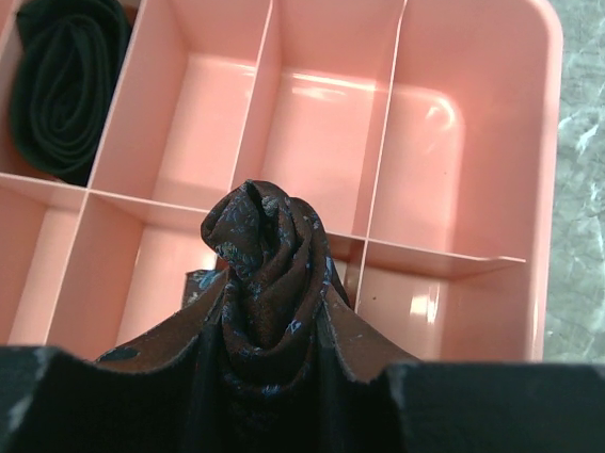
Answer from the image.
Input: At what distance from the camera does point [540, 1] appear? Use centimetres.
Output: Approximately 16.6 centimetres
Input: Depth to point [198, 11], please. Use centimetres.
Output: Approximately 21.5 centimetres
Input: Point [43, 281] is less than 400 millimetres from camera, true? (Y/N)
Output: Y
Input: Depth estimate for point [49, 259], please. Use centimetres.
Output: Approximately 23.1 centimetres
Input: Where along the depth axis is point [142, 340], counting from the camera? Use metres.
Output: Approximately 0.085 metres
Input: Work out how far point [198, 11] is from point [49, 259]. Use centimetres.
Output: Approximately 15.8 centimetres
